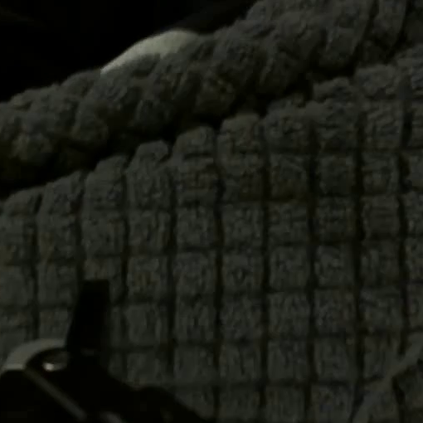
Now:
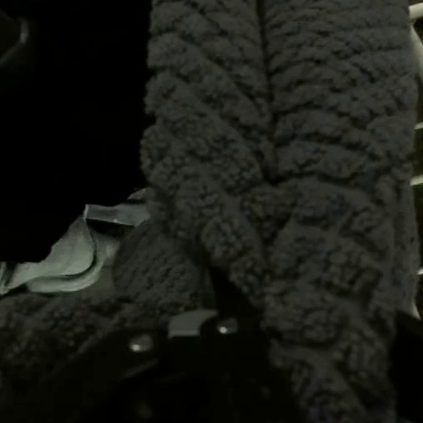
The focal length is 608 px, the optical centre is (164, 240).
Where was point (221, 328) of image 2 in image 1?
on the gripper
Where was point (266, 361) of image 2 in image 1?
on the gripper
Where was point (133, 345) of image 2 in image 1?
on the gripper
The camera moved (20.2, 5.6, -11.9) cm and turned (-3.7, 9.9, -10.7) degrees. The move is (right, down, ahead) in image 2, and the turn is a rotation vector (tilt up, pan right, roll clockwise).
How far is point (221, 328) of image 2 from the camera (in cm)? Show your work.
Match in image 1: it moves with the camera, so can't triangulate
Depth ~ 12.4 cm
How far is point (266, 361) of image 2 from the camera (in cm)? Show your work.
Match in image 1: it moves with the camera, so can't triangulate
Depth ~ 10.9 cm
